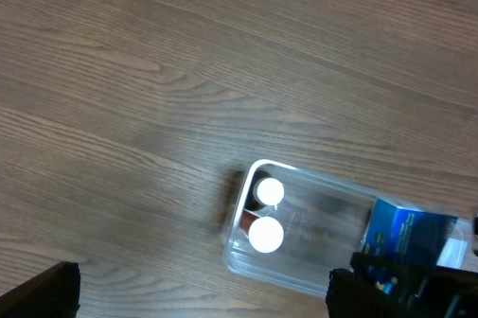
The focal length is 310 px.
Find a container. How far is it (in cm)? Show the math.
Location: (322, 212)
Edges: (307, 294), (340, 181)
Size in the image = sqrt((340 - 307)^2 + (294 - 181)^2) = 118 px
Real size ≈ 17.2 cm
Depth = focal length * real size / size in the image = 310 * 17.2 / 118 = 45.2 cm
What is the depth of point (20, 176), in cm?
40.6
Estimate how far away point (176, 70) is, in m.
0.433
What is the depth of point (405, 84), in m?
0.472
